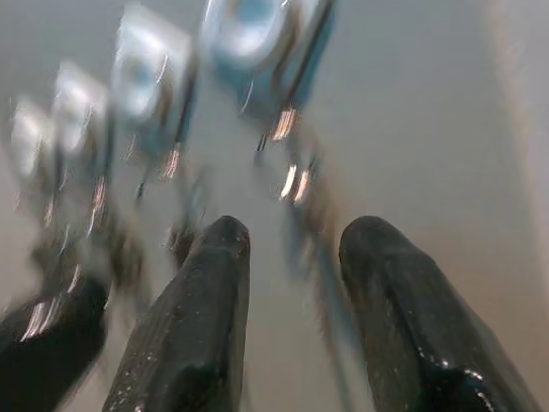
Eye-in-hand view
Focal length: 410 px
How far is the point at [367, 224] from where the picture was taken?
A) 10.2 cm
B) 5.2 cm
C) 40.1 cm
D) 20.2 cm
A
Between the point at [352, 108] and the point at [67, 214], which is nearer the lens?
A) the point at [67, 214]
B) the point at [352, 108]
B
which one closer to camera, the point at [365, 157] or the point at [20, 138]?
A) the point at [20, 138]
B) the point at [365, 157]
B
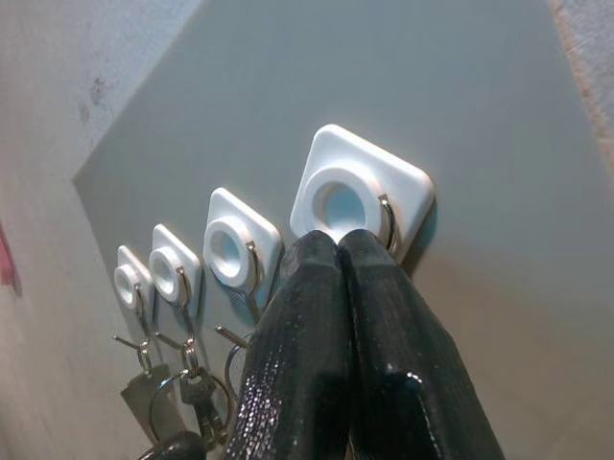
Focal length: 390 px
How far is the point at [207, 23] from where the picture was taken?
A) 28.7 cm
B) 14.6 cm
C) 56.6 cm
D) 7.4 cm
B
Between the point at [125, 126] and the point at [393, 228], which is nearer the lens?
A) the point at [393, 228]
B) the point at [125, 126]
A
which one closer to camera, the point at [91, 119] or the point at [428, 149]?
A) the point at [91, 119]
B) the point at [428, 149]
B
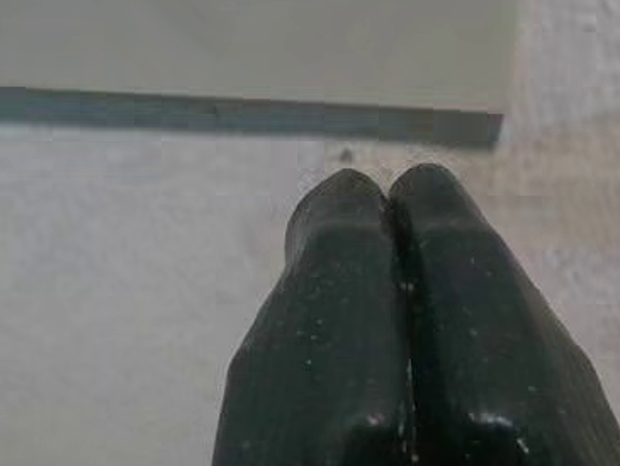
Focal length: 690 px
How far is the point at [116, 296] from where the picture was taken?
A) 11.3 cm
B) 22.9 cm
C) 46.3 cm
B
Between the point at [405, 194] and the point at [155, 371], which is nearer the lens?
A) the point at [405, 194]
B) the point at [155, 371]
A
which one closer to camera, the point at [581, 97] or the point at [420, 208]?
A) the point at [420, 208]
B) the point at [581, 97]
A
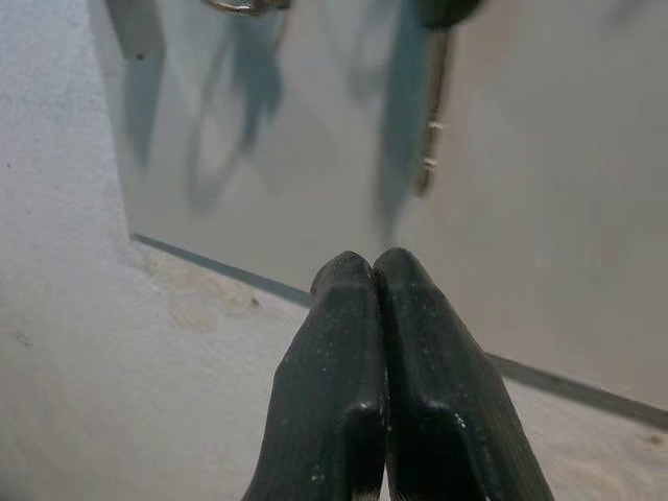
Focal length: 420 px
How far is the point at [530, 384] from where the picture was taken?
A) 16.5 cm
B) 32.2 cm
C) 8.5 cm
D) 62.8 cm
A
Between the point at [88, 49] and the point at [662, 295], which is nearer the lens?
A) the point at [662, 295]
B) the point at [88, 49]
A
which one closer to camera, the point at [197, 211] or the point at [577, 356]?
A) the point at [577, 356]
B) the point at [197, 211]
A
